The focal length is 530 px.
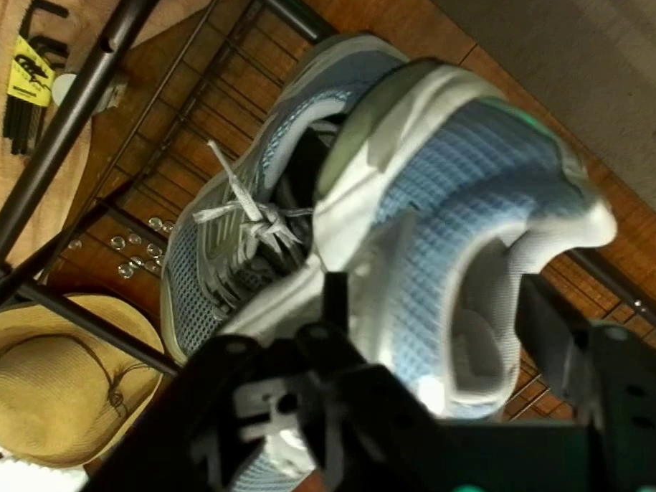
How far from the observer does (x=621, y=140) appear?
1.43 meters

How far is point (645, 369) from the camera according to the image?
0.338 feet

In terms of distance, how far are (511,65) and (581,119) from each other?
0.813ft

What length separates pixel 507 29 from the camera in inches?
51.95

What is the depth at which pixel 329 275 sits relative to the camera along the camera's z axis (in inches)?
6.24

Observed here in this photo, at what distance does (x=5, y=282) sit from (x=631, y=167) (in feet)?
5.08

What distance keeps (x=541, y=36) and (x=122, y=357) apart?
1.22m

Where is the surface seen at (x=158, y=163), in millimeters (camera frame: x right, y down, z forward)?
(-219, -107, 681)

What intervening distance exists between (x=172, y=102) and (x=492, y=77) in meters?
0.40

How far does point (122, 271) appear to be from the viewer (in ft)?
2.49

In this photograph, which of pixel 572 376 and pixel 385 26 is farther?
pixel 385 26

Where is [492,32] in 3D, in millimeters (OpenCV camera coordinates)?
(415, -539, 1325)

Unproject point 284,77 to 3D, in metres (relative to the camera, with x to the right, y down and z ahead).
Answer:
(-0.052, -0.203, 0.633)

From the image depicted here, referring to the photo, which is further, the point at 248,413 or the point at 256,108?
the point at 256,108

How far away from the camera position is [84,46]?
62.7 centimetres

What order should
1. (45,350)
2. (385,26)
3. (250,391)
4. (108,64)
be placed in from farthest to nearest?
(45,350) → (385,26) → (108,64) → (250,391)

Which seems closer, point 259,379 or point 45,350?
point 259,379

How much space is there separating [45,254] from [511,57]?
1249 mm

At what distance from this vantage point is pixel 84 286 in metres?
0.77

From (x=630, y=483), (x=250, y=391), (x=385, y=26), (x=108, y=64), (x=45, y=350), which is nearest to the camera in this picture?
(x=630, y=483)

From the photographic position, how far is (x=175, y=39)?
62.2 cm

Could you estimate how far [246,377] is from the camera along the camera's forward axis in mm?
110

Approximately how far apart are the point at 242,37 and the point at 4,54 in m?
0.28
